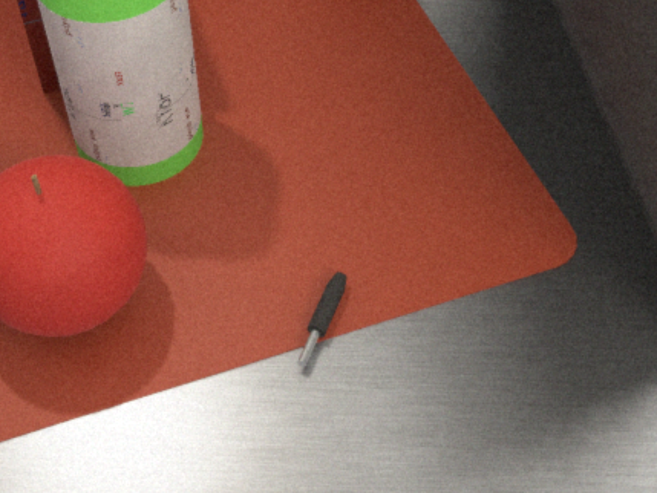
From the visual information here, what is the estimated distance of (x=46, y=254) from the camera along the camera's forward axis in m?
0.41

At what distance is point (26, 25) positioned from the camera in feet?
1.68

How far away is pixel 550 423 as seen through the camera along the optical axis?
44.6 centimetres

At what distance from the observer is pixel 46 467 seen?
16.82 inches

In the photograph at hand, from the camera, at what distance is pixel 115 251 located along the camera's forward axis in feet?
1.39

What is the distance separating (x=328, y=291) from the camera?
0.47 m
